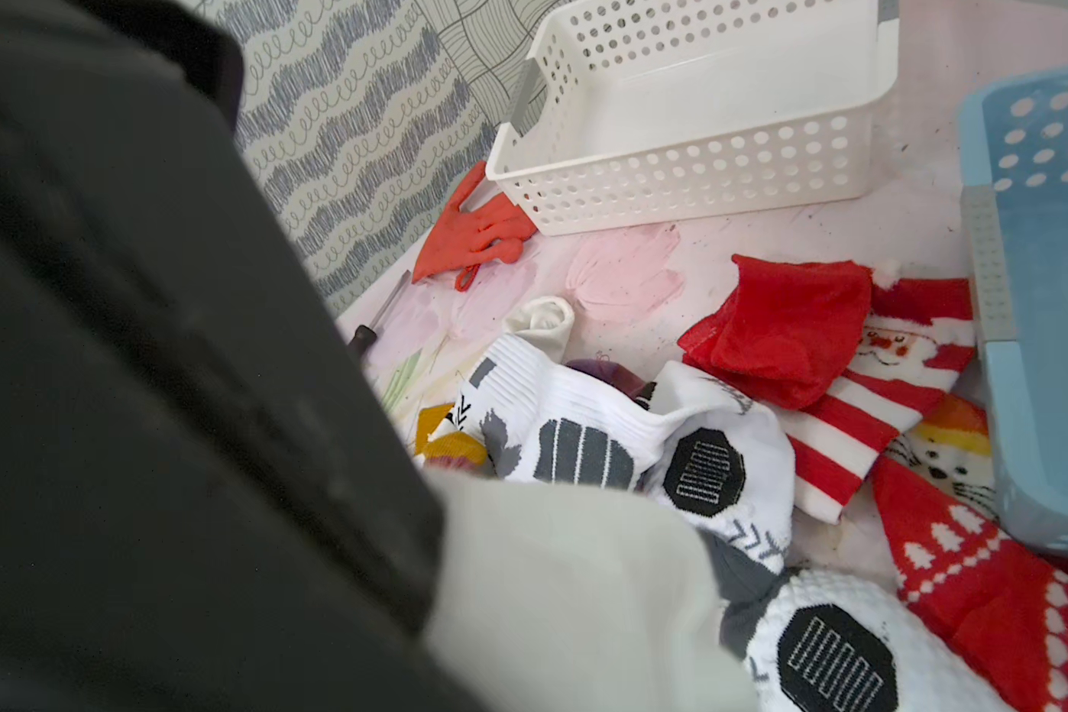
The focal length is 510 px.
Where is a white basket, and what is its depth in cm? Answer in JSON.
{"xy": [718, 71], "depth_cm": 47.7}
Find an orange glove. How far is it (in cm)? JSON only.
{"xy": [478, 237], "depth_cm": 50.7}
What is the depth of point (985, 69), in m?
0.361
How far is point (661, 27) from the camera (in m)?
0.486
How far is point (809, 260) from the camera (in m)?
0.357
